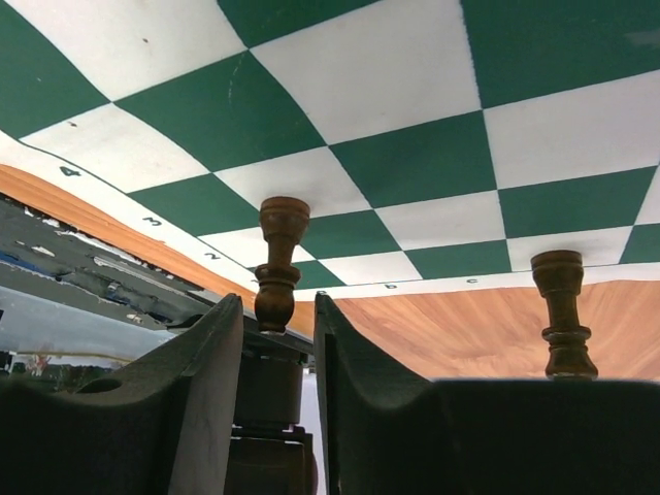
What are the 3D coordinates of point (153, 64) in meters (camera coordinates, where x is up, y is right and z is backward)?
(0.037, -0.036, -0.088)

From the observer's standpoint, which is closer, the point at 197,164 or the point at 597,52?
the point at 597,52

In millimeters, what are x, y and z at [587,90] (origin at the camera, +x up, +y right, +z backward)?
(31, 51, -92)

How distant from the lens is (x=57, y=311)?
31.1cm

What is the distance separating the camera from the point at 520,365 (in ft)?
1.419

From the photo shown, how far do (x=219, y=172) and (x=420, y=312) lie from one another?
177 millimetres

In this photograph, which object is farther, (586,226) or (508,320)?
(508,320)

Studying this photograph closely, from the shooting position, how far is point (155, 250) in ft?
0.636

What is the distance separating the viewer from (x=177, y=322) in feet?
1.064

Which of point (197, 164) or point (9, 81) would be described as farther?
point (197, 164)

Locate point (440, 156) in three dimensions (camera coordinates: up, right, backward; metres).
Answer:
(0.023, 0.028, -0.115)

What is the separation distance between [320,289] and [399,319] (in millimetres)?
80

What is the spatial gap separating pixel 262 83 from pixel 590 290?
189mm

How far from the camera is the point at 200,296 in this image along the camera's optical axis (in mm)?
266

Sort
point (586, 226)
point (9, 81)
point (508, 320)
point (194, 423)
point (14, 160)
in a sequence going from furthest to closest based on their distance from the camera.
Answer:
point (508, 320) → point (586, 226) → point (14, 160) → point (9, 81) → point (194, 423)

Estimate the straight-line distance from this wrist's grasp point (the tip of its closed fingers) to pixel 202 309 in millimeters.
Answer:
166

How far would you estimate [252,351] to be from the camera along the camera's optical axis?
363 mm

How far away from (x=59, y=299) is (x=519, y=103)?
0.289m

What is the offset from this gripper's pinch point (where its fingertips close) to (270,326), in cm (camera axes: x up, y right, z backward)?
(-0.7, -0.2, 0.3)

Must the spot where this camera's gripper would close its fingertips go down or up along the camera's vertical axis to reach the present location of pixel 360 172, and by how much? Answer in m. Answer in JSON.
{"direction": "up", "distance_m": 0.040}

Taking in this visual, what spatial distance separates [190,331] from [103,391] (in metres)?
0.039

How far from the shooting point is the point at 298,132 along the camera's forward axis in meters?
0.108

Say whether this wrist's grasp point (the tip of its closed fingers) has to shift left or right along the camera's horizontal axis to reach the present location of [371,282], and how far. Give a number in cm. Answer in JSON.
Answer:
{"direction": "right", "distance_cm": 3.8}

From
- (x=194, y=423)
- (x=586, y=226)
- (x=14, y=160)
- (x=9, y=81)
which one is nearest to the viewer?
(x=194, y=423)

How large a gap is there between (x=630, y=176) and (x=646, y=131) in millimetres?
21

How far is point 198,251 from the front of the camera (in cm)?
18.8

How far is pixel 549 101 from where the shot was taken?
0.095 meters
